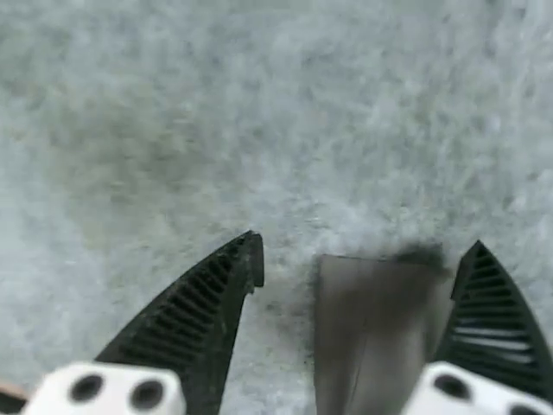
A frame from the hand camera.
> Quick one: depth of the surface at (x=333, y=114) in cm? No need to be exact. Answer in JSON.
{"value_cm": 10}
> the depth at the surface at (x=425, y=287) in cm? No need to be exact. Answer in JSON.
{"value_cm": 12}
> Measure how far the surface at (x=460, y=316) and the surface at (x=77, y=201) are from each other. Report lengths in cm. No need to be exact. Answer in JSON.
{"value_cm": 11}
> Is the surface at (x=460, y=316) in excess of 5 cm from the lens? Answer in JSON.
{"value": true}
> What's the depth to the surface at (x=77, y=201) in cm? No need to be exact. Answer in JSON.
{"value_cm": 12}
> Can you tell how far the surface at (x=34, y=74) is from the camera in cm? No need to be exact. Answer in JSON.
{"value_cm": 10}
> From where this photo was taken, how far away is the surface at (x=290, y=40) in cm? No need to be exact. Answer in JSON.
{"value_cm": 9}
